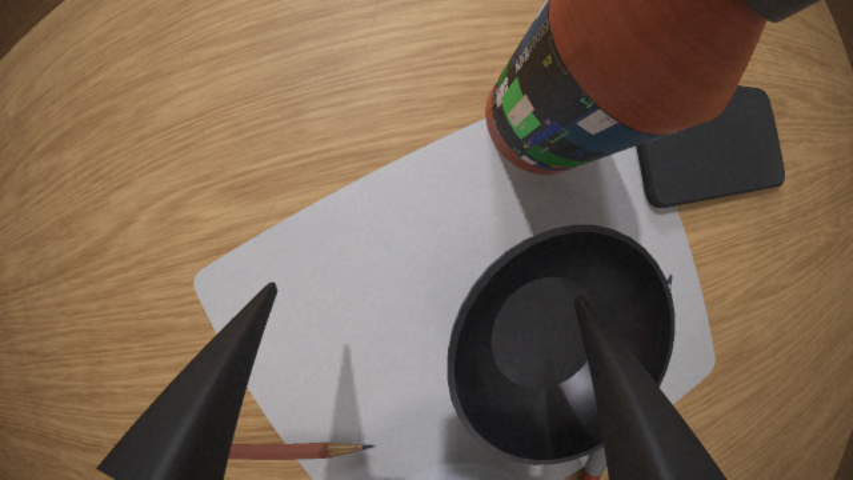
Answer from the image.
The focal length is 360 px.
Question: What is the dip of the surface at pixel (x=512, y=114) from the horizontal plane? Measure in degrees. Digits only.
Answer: 90

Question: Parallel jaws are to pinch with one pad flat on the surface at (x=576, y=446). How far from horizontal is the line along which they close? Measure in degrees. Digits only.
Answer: 11

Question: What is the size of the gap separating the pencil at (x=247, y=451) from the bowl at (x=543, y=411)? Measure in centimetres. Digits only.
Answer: 6

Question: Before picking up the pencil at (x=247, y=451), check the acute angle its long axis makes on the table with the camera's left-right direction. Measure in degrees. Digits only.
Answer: 10

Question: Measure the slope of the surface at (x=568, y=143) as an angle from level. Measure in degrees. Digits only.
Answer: 90

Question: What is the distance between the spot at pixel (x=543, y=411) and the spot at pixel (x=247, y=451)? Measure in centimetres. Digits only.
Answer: 17

